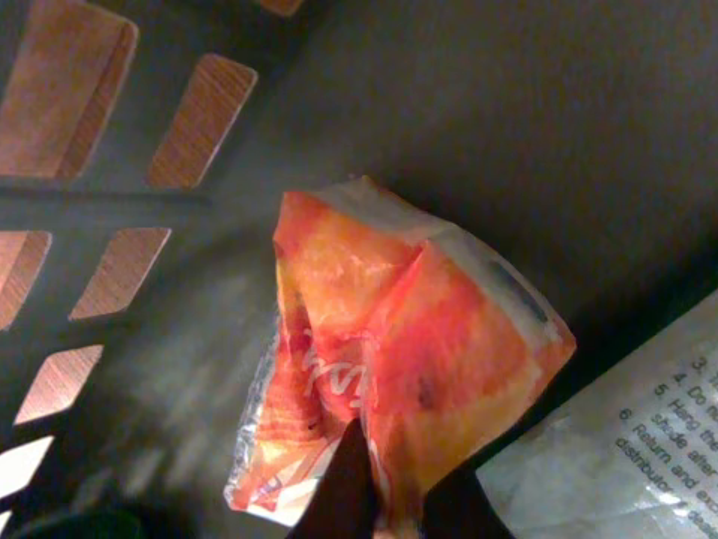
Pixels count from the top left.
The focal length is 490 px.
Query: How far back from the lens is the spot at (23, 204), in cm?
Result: Approximately 7.7 cm.
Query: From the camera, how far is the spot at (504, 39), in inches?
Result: 3.3 in from the camera.
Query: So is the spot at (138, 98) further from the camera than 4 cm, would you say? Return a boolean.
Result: true
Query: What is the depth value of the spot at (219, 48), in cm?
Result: 8.0 cm, roughly.
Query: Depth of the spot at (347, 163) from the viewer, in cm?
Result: Depth: 10.3 cm.
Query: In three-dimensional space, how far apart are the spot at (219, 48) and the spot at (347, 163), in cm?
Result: roughly 3.3 cm
